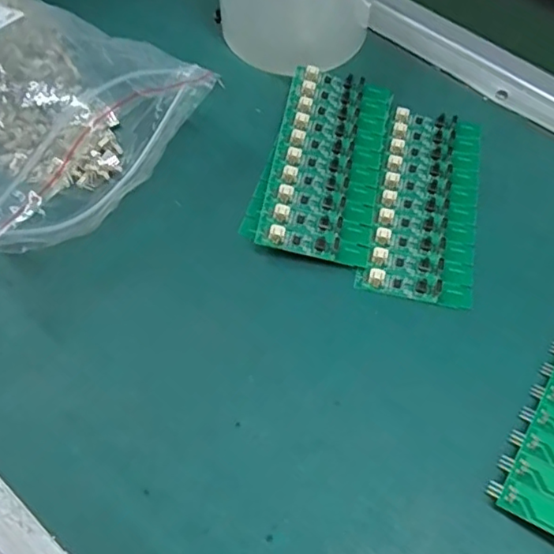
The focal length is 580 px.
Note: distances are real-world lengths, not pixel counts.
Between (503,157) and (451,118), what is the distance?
0.04 metres

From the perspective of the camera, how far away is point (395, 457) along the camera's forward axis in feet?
0.91

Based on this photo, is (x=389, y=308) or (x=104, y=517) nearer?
(x=104, y=517)

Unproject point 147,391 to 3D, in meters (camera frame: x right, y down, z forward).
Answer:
(-0.064, 0.056, 0.286)

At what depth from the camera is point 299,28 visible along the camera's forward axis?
387 millimetres

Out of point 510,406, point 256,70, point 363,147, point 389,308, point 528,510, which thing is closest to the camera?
point 528,510

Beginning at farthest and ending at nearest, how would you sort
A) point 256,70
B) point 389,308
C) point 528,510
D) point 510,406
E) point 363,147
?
point 256,70
point 363,147
point 389,308
point 510,406
point 528,510

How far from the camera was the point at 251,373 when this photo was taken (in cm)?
29.5

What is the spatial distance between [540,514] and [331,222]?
173 millimetres

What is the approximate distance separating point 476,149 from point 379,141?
0.203 feet

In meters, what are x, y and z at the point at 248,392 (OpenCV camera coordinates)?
(-0.014, 0.057, 0.290)

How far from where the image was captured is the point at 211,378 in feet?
0.96

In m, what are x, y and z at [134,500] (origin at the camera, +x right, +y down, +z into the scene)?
(-0.064, 0.100, 0.261)

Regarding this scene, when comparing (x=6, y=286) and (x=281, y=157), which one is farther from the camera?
(x=281, y=157)

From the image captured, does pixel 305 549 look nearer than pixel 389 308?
Yes

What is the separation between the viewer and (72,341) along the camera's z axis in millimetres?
298

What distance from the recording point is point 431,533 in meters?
0.26

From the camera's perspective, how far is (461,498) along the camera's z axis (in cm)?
26.4

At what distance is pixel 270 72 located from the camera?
0.41m

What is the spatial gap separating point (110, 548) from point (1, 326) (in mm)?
131

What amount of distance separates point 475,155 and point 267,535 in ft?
0.84

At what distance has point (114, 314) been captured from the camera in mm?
302

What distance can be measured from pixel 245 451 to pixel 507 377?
13.7 cm
